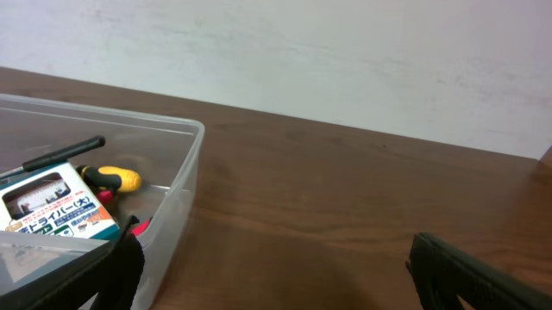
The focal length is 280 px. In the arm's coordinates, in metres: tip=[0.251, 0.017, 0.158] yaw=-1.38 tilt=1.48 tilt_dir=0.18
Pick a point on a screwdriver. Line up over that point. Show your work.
Screwdriver: pixel (116, 179)
Going straight down, the gripper lands: below the picture
Gap right in the picture ≈ -0.159 m
Gap up in the picture ≈ 0.183 m
Picture right, in the arm's axes = (cos(yaw), sin(yaw)) = (cos(-1.38), sin(-1.38)) = (0.190, -0.982)
Picture up, in the arm's axes = (-sin(yaw), cos(yaw)) = (0.982, 0.190)
Move = gap right × picture right + gap up × picture up = -0.159 × (0.190, -0.982) + 0.183 × (0.982, 0.190) = (0.149, 0.191) m
New position = tip + move = (0.251, 0.017) + (0.149, 0.191) = (0.400, 0.208) m
Distance to move = √(0.149² + 0.191²) = 0.242 m
Lined up to begin with (within 0.02 m)? 0.242 ≥ 0.02, so no
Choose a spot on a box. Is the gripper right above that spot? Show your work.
Box: pixel (152, 141)
Going straight down, the gripper lands: below the picture
Gap right in the picture ≈ -0.136 m
Gap up in the picture ≈ 0.232 m
Picture right, in the arm's axes = (cos(yaw), sin(yaw)) = (cos(-1.38), sin(-1.38)) = (0.190, -0.982)
Picture up, in the arm's axes = (-sin(yaw), cos(yaw)) = (0.982, 0.190)
Move = gap right × picture right + gap up × picture up = -0.136 × (0.190, -0.982) + 0.232 × (0.982, 0.190) = (0.202, 0.178) m
New position = tip + move = (0.251, 0.017) + (0.202, 0.178) = (0.453, 0.195) m
Distance to move = √(0.202² + 0.178²) = 0.269 m
Lined up (within 0.02 m)? 0.269 ≥ 0.02, so no
